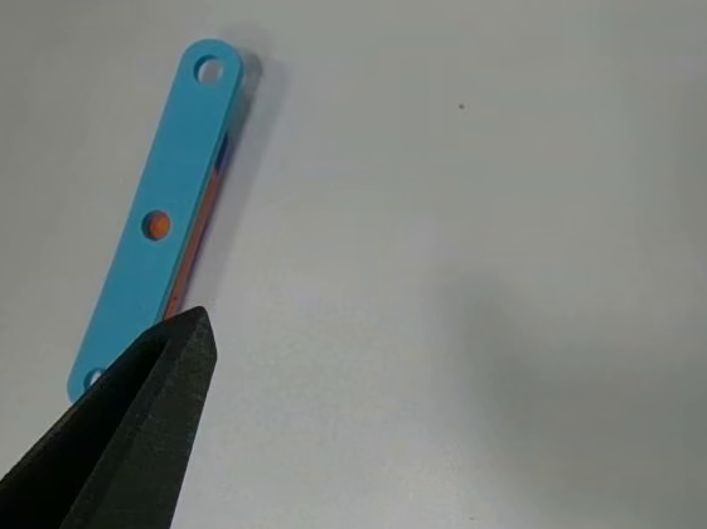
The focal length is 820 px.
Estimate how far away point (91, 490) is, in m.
0.09
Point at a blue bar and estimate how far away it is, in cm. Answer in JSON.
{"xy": [164, 209], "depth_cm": 24.4}
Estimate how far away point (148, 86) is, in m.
0.26
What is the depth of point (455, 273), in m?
0.24
